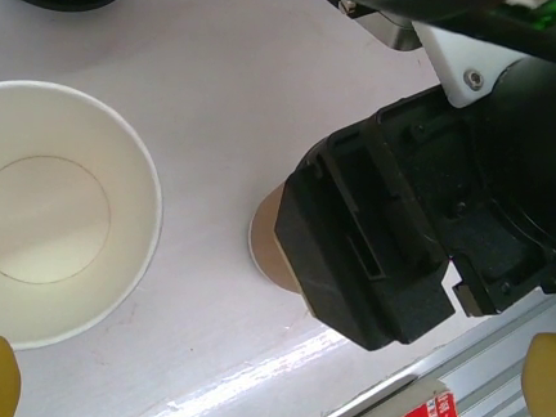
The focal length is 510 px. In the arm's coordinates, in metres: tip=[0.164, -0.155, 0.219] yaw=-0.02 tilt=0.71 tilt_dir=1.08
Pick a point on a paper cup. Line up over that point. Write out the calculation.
Paper cup: at (16, 202)
Where the gripper would land: (135, 296)
Gap right in the picture: about -0.062 m
Gap up in the picture: about 0.048 m
Picture right, in the arm's axes = (cos(yaw), sin(yaw)) = (cos(-0.02), sin(-0.02)) = (1.000, -0.020)
Picture up, in the arm's axes = (-sin(yaw), cos(yaw)) = (0.020, 1.000)
Move = gap right * picture right + gap up * picture up = -0.062 * (1.000, -0.020) + 0.048 * (0.020, 1.000) = (-0.061, 0.049) m
Goal = tip + move = (0.164, -0.155) + (-0.061, 0.049) = (0.103, -0.106) m
Length of the move = sqrt((-0.061)^2 + 0.049^2) = 0.078 m
Lined up before moving (within 0.02 m)? 0.078 >= 0.02, so no
